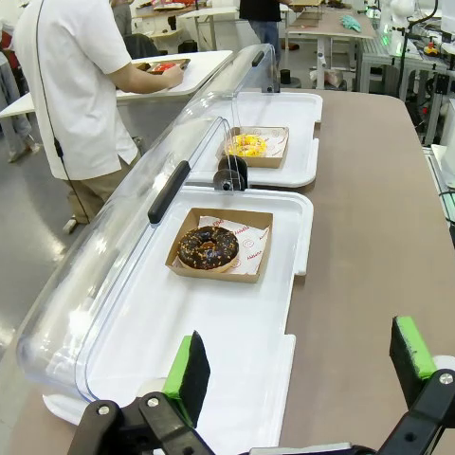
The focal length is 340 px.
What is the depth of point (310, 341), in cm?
42.7
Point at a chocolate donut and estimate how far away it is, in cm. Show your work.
Pixel: (207, 248)
Opposite edges: (178, 249), (238, 249)
Span in the image = 238 − 178 = 60 px
Real span ≈ 9.1 cm
Distance = focal length × real span ÷ span in the image = 340 × 9.1 ÷ 60 = 51.6 cm
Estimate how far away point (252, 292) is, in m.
0.48
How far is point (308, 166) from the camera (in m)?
0.66
